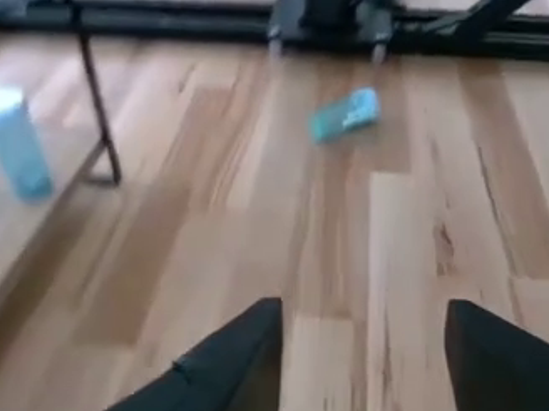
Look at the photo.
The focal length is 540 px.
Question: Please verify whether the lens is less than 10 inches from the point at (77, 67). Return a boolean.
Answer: False

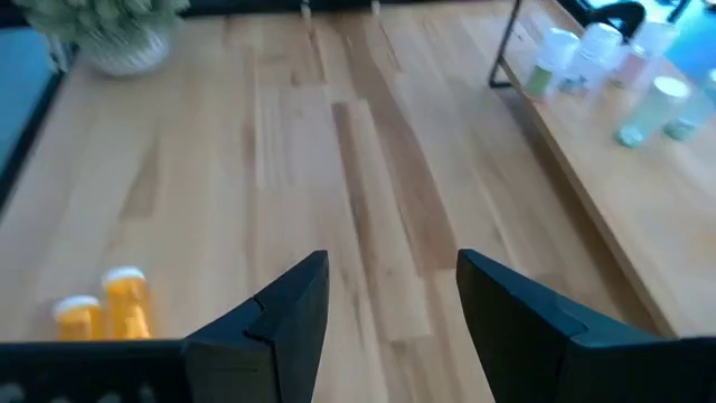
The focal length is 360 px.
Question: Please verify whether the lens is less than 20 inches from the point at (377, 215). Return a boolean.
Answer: True

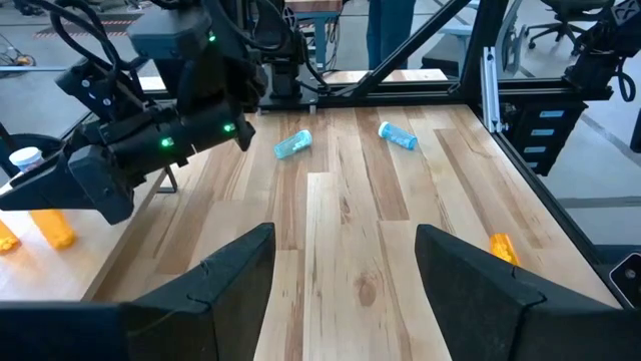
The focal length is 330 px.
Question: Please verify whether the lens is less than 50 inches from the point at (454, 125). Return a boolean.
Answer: True

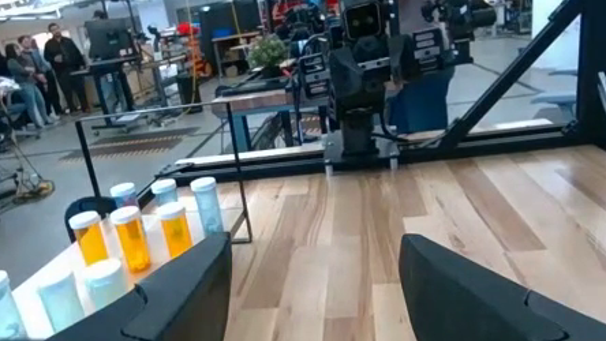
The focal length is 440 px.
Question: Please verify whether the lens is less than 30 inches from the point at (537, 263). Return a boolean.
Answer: True

